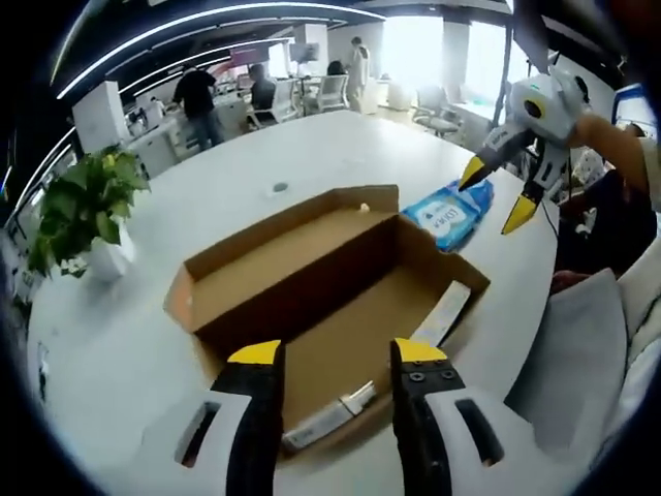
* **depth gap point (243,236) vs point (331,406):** 5.8 inches.
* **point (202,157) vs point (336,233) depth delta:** 17.2 inches.
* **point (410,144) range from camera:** 27.1 inches.
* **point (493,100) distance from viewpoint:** 101.1 inches.
